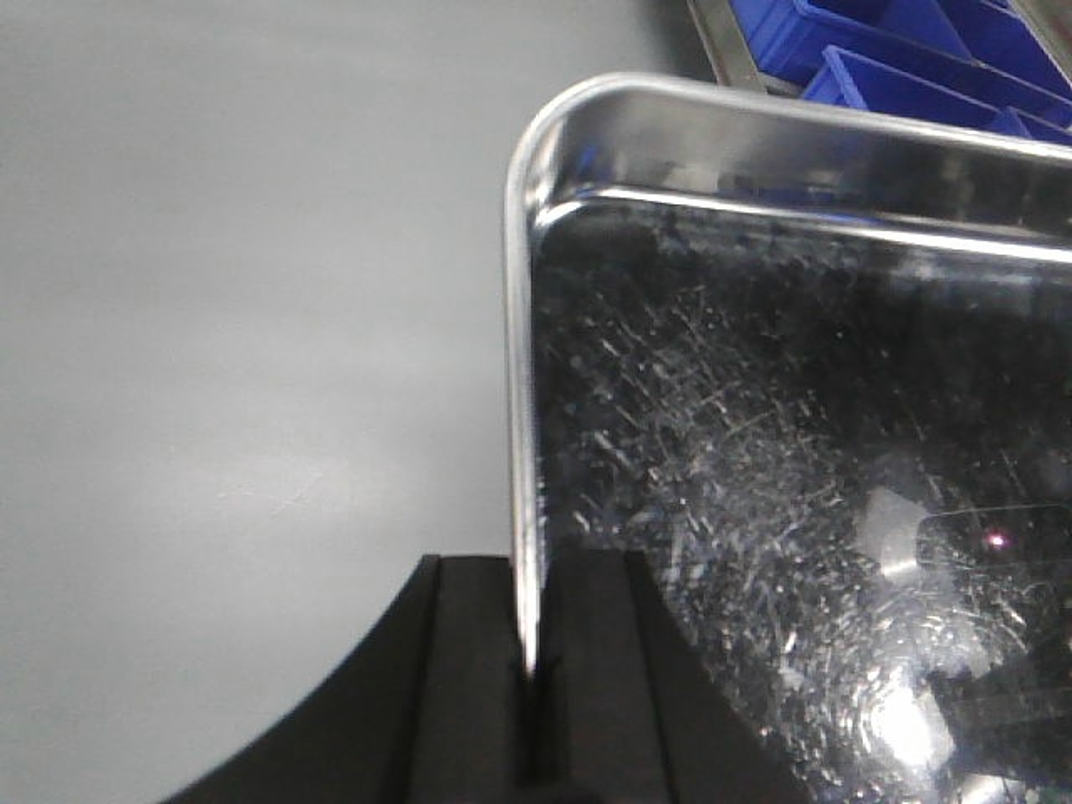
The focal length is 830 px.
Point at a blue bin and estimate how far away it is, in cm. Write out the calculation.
Pixel: (788, 32)
Edges: (749, 42), (963, 42)
Size in pixels = 963 − 749 = 214 px
Physical size ≈ 42.4 cm
Distance from the camera = focal length × physical size ÷ size in pixels = 830 × 42.4 ÷ 214 = 164.4 cm
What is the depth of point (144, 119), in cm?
156.8
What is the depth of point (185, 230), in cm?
145.7
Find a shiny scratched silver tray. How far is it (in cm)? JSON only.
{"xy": [791, 314], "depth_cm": 26.3}
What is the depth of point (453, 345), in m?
1.476
